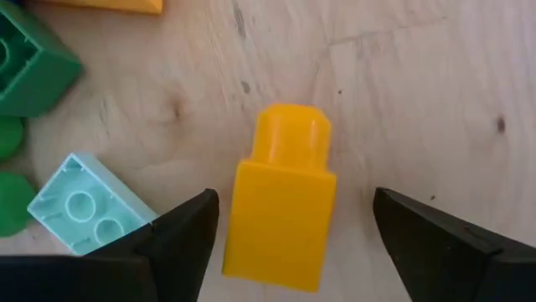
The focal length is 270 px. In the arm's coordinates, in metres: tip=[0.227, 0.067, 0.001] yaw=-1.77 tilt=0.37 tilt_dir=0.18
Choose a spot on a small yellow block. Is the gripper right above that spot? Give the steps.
Small yellow block: pixel (283, 210)
Where the gripper would land: (295, 198)
Error right in the picture ≈ -0.002 m
Error up in the picture ≈ 0.002 m
Picture right, in the arm's axes = (cos(yaw), sin(yaw)) = (cos(-1.77), sin(-1.77)) = (-0.198, -0.980)
Picture up, in the arm's axes = (-sin(yaw), cos(yaw)) = (0.980, -0.198)
Move = error right · picture right + error up · picture up = -0.002 · (-0.198, -0.980) + 0.002 · (0.980, -0.198) = (0.002, 0.002) m
New position = tip + move = (0.227, 0.067) + (0.002, 0.002) = (0.229, 0.069) m
Length of the move = √(0.002² + 0.002²) = 0.003 m
Lined up (within 0.02 m)? 0.003 < 0.02, so yes
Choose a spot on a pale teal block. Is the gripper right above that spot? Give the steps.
Pale teal block: pixel (84, 206)
Where the gripper would land: (295, 198)
Error right in the picture ≈ -0.090 m
Error up in the picture ≈ -0.006 m
Picture right, in the arm's axes = (cos(yaw), sin(yaw)) = (cos(-1.77), sin(-1.77)) = (-0.198, -0.980)
Picture up, in the arm's axes = (-sin(yaw), cos(yaw)) = (0.980, -0.198)
Move = error right · picture right + error up · picture up = -0.090 · (-0.198, -0.980) + (-0.006) · (0.980, -0.198) = (0.012, 0.089) m
New position = tip + move = (0.227, 0.067) + (0.012, 0.089) = (0.239, 0.156) m
Length of the move = √(0.012² + 0.089²) = 0.090 m
Lined up (within 0.02 m)? 0.090 ≥ 0.02, so no
